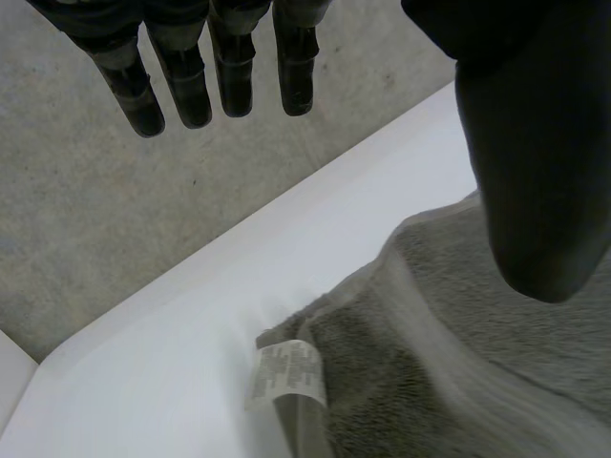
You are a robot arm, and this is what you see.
The 3D distance between pixel (413, 94) and pixel (206, 343) comes to 63.7 cm.
The distance between the lens and pixel (206, 343) is 36.8 cm.
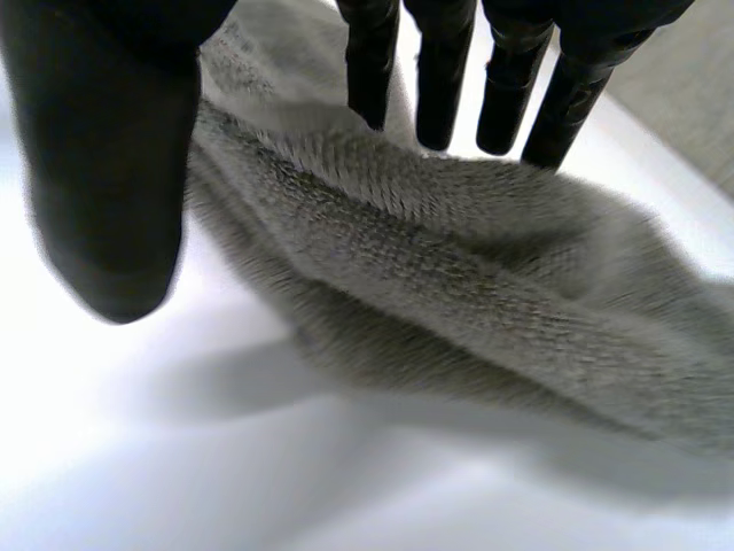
The 3D distance between pixel (688, 198) and pixel (713, 90) comes to 18.6 cm.
The distance between the lens and pixel (650, 108) is 65.4 cm.
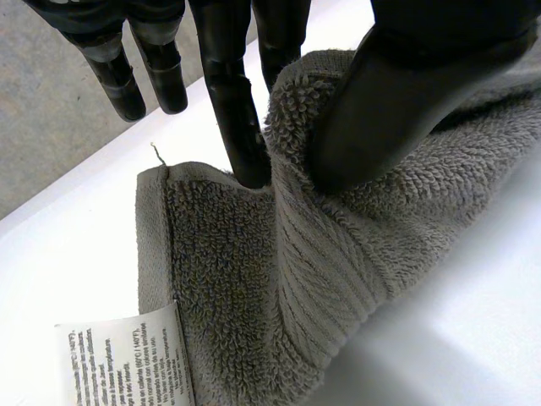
The 3D distance between pixel (362, 25) and pixel (57, 33) comes to 55.1 cm.
The distance between the lens and pixel (0, 269) is 45.2 cm.
